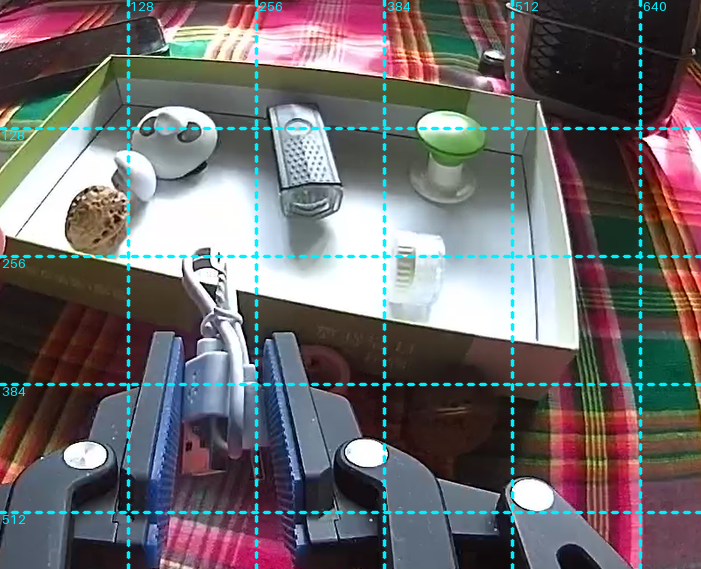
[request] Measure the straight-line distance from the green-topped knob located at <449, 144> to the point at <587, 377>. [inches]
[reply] 4.6 in
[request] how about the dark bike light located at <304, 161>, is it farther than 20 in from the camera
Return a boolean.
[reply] false
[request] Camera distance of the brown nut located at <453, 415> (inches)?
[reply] 6.5 in
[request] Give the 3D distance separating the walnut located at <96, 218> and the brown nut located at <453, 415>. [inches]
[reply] 6.0 in
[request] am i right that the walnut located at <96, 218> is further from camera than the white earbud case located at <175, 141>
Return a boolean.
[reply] false
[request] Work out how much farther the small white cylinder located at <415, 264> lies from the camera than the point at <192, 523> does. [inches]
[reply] 1.6 in
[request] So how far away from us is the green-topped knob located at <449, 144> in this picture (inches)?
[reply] 9.3 in
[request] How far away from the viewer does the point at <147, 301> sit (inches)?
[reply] 7.4 in
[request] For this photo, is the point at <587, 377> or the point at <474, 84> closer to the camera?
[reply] the point at <587, 377>
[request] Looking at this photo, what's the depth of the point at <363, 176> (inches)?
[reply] 10.4 in
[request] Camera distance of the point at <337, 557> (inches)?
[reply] 2.9 in
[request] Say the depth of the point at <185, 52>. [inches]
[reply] 13.3 in
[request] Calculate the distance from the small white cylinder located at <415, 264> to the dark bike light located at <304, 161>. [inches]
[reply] 2.8 in
